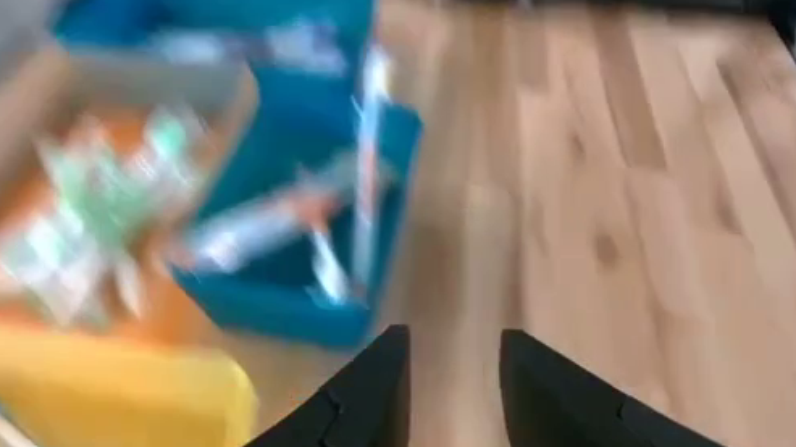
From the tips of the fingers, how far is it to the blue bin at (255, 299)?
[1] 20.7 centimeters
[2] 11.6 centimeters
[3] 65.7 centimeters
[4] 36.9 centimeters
1
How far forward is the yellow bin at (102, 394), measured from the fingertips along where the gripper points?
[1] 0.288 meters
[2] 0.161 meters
2
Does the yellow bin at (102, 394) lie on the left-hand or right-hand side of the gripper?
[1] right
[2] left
2
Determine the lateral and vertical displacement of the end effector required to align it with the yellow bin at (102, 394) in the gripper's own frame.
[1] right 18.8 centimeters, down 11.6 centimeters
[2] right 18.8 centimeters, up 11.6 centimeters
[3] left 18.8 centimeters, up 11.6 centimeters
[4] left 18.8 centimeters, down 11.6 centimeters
4
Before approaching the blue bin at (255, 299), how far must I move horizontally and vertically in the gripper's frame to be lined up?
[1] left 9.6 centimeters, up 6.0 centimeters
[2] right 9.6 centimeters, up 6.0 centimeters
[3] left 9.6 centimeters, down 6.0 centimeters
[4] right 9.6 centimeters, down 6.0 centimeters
3
